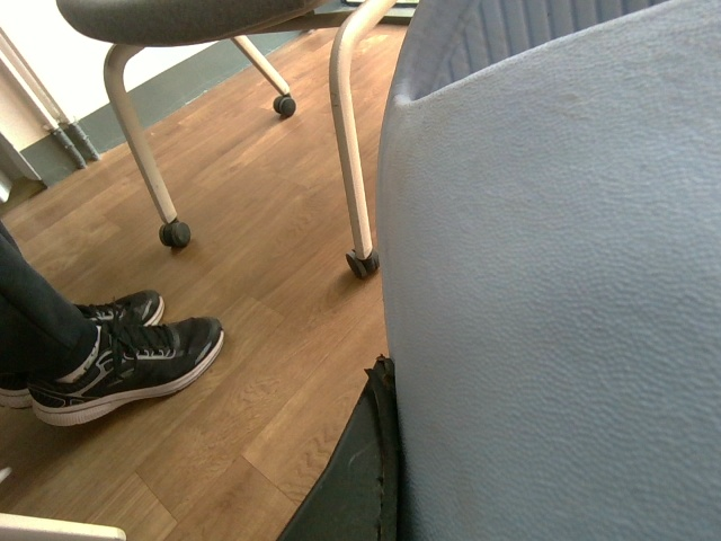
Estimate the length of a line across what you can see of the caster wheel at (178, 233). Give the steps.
True span ≈ 5.4 cm
Opposite edges: (161, 240), (189, 230)
Apparent span = √((189 - 161)² + (240 - 230)²) = 30 px
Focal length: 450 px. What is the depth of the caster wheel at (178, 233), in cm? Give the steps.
Distance = focal length × true span / apparent span = 450 × 5.4 / 30 = 81.0 cm
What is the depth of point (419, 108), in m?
0.074
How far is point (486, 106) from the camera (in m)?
0.066
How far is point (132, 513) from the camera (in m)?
0.574
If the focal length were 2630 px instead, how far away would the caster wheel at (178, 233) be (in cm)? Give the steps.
Distance = focal length × true span / apparent span = 2630 × 5.4 / 30 = 473.4 cm
